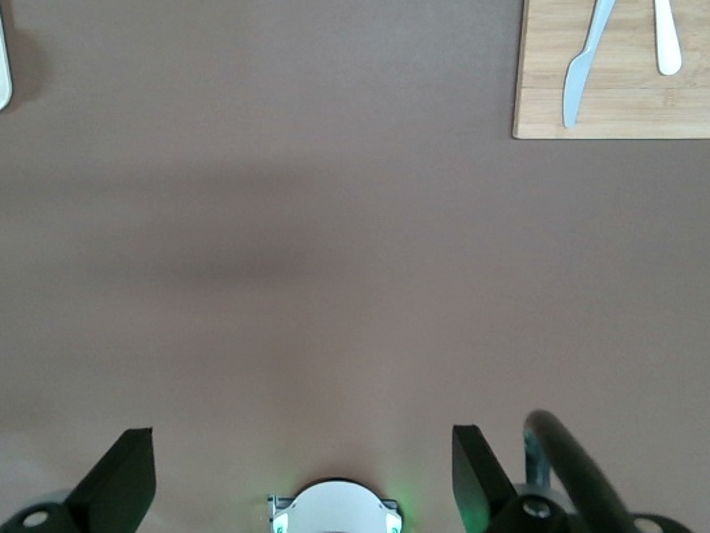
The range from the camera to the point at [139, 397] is 67.9 centimeters.
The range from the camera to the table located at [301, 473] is 72.9 centimeters.
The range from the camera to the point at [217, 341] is 65.7 centimeters.
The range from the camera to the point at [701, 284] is 65.4 centimeters.
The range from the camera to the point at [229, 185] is 59.1 centimeters.
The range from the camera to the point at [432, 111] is 57.3 centimeters.
